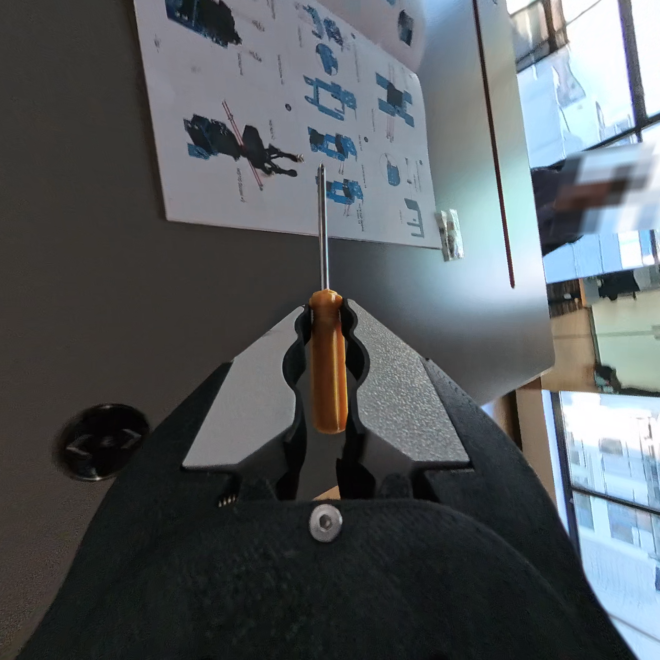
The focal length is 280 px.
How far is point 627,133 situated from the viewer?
2.411 m

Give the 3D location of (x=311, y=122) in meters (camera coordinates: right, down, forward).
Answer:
(-0.015, -0.169, 0.226)

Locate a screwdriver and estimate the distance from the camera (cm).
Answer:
(328, 360), 13.0 cm

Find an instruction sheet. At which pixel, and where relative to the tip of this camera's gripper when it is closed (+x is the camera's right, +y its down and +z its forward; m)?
(221,200), offset (-0.067, -0.069, 0.022)

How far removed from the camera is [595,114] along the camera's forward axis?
101.07 inches

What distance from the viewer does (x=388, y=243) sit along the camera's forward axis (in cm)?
27.1

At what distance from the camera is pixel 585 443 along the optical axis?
2.866 meters

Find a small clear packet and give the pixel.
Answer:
(450, 234)

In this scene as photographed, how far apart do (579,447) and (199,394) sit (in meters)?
4.064

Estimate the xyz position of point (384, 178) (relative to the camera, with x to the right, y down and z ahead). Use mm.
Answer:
(54, -151, 276)

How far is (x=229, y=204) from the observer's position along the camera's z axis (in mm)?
178

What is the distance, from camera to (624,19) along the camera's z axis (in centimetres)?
236.4

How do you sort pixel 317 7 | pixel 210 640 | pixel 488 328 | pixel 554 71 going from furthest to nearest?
pixel 554 71 > pixel 488 328 > pixel 317 7 > pixel 210 640

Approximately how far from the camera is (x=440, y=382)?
86mm

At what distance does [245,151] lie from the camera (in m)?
0.189

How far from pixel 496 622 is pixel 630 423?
151.91 inches

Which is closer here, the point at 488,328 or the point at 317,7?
the point at 317,7

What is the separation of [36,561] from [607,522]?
4.321 metres

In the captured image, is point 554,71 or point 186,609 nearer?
point 186,609

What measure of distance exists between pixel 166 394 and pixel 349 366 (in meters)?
0.104
